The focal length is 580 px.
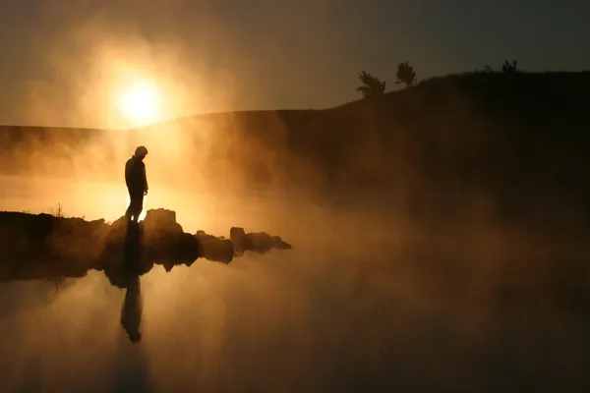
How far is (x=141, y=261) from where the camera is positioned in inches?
413

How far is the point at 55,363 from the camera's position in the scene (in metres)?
5.58

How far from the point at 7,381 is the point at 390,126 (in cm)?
4482

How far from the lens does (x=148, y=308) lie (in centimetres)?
768

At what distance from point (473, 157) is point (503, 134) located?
202 inches

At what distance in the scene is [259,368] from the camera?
18.7 ft

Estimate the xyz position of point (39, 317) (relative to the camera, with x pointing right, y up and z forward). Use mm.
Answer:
(-3087, -1469, 7008)

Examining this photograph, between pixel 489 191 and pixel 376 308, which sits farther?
pixel 489 191

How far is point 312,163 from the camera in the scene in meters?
43.5

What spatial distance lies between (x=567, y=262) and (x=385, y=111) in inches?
1576

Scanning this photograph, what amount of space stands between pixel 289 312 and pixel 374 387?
2.51 meters

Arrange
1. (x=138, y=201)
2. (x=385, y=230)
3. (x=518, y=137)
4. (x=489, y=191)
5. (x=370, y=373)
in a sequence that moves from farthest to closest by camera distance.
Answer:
(x=518, y=137)
(x=489, y=191)
(x=385, y=230)
(x=138, y=201)
(x=370, y=373)

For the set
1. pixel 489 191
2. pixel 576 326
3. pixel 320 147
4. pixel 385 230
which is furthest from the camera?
pixel 320 147

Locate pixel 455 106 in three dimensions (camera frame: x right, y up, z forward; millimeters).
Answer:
(13261, 7421, 47781)

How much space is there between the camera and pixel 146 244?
440 inches

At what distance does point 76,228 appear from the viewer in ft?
36.1

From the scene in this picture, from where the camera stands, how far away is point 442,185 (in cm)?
3259

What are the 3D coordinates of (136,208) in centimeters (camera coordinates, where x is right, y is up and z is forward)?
(-316, -24, 1152)

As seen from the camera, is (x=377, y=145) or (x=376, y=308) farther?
(x=377, y=145)

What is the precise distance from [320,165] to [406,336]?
3577 centimetres

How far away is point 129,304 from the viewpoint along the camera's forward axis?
25.8 feet

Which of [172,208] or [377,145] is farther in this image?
[377,145]

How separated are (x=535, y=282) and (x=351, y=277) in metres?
3.48
